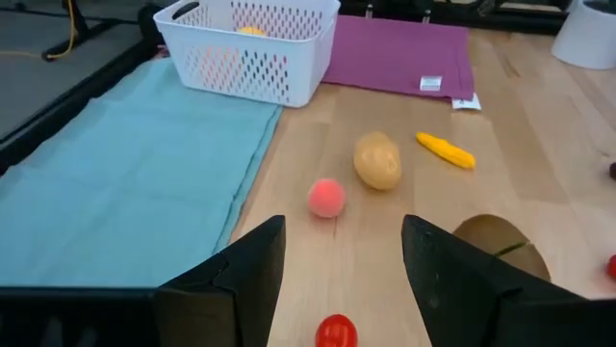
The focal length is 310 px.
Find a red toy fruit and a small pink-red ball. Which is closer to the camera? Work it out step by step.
Red toy fruit: pixel (337, 332), depth ~ 18.0 cm
Small pink-red ball: pixel (325, 194), depth ~ 24.7 cm
Depths: 18.0 < 24.7
Closer: red toy fruit
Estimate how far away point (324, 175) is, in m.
0.29
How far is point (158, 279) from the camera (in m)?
0.22
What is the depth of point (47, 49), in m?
2.17
